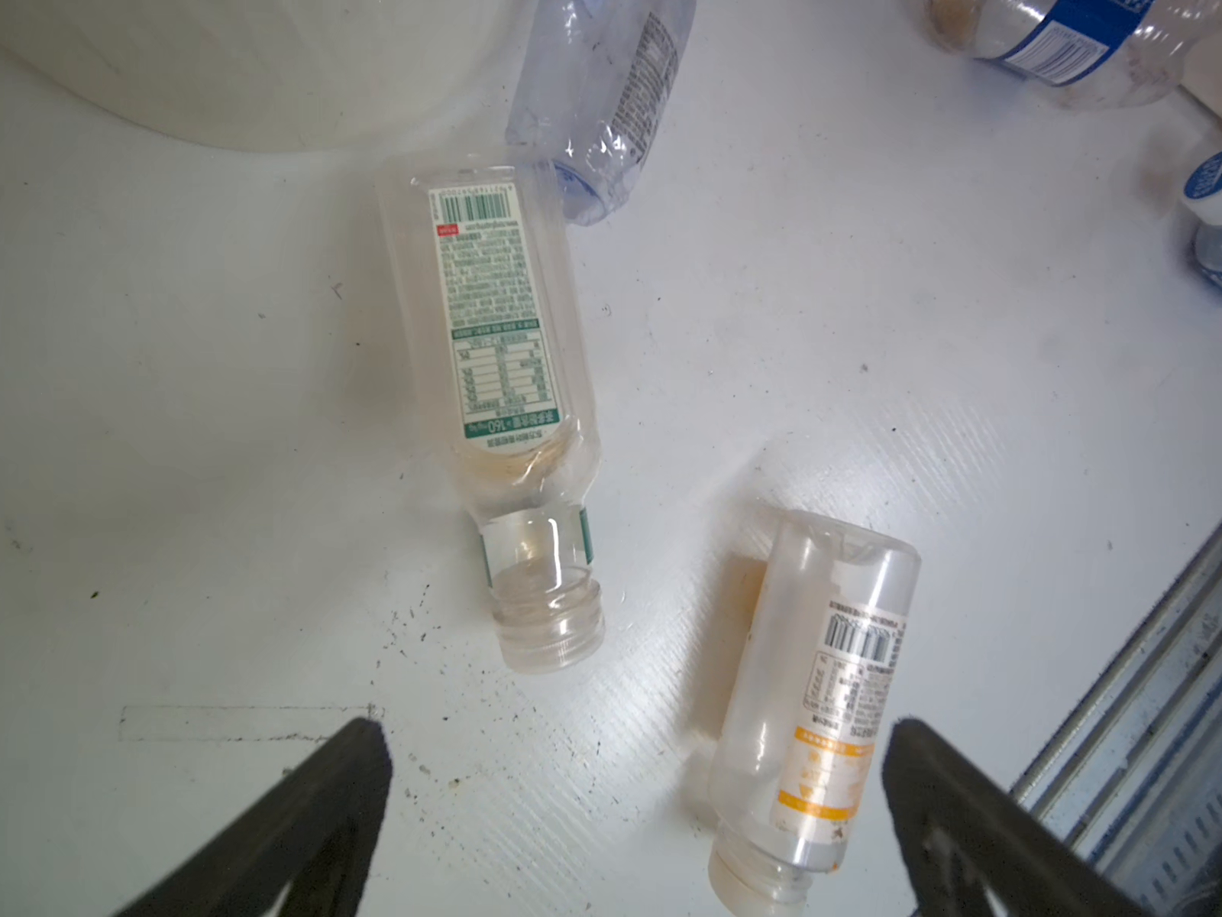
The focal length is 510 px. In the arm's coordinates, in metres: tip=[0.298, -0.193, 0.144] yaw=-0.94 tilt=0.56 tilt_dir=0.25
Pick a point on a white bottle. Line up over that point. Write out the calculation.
White bottle: at (800, 730)
Where the gripper would land: (583, 624)
Gap right in the picture ≈ 0.079 m
Gap up in the picture ≈ -0.039 m
Picture right, in the arm's axes = (cos(yaw), sin(yaw)) = (cos(-0.94), sin(-0.94)) = (0.590, -0.808)
Picture up, in the arm's axes = (-sin(yaw), cos(yaw)) = (0.808, 0.590)
Move = gap right × picture right + gap up × picture up = 0.079 × (0.590, -0.808) + (-0.039) × (0.808, 0.590) = (0.015, -0.087) m
Goal = tip + move = (0.298, -0.193) + (0.015, -0.087) = (0.313, -0.280) m
Length of the move = √(0.015² + (-0.087)²) = 0.088 m
Lined up already (within 0.02 m)? 0.088 ≥ 0.02, so no
